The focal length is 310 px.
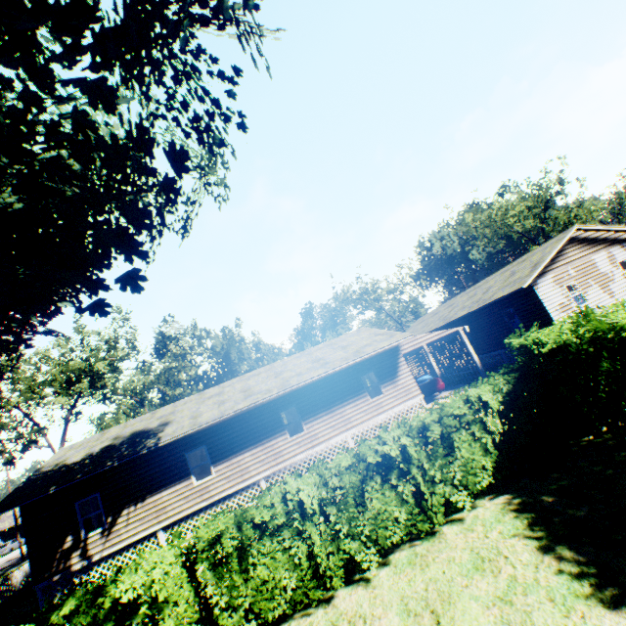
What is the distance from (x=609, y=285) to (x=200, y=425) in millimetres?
25936

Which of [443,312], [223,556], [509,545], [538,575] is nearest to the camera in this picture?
[538,575]

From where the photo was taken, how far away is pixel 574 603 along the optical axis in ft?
13.6

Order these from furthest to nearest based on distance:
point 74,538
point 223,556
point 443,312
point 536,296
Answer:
point 443,312 → point 536,296 → point 74,538 → point 223,556

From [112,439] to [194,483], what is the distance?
583 cm

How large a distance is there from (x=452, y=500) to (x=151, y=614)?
636cm

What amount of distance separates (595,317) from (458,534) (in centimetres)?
519

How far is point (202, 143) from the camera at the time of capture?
249 inches

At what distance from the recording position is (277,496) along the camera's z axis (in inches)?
264

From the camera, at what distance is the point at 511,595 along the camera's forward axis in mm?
4656

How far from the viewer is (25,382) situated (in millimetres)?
25906

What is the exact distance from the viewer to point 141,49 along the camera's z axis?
17.9 ft

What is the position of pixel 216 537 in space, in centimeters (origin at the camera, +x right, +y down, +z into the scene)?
(-188, 438, 611)

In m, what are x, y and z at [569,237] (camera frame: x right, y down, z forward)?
(17.01, -5.02, 20.73)

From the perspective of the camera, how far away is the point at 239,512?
642 cm

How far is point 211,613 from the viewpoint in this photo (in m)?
6.05

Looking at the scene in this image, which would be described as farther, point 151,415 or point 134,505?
point 151,415

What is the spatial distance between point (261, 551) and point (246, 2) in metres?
9.79

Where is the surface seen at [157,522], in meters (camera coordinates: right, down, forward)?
(-7.26, 9.82, 14.65)

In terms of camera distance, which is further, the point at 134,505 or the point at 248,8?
the point at 134,505

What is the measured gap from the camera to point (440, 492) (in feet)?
23.2

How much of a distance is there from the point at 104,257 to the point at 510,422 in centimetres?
1073

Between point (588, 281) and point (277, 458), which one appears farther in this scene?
point (588, 281)
